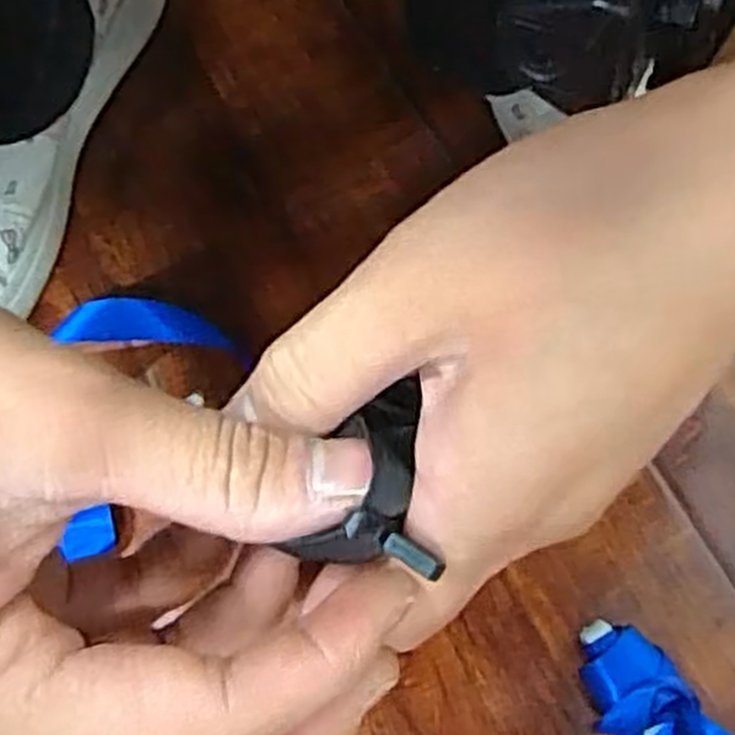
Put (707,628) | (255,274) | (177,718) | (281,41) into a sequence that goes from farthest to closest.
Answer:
(281,41) > (255,274) > (707,628) > (177,718)

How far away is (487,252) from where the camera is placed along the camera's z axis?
0.146 meters

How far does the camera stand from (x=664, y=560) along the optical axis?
0.304 m

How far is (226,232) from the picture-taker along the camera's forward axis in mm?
383

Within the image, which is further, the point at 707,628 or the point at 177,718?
the point at 707,628

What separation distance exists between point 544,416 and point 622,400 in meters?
0.013

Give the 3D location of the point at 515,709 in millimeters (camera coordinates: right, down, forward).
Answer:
(48, 110, 293)

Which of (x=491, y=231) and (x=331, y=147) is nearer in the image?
(x=491, y=231)

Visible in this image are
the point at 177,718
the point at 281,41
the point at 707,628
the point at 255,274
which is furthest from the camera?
the point at 281,41

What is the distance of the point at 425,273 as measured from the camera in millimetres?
151

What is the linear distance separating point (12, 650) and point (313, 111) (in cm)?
31.3

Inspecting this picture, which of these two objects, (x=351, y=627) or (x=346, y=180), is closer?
(x=351, y=627)

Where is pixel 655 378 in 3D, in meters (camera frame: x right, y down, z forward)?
(0.046, 0.002, 0.143)

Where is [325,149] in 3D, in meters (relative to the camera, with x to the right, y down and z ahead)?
(-0.017, -0.094, 0.395)

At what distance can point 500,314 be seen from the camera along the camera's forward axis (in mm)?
144

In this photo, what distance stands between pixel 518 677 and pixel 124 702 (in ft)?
0.628

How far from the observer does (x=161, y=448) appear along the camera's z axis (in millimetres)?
145

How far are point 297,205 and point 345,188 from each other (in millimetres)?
21

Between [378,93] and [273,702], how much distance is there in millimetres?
311

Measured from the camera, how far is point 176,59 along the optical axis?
424 mm

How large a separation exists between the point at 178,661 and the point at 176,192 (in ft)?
0.949

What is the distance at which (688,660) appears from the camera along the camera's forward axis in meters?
0.294

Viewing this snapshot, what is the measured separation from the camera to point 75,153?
39.8cm
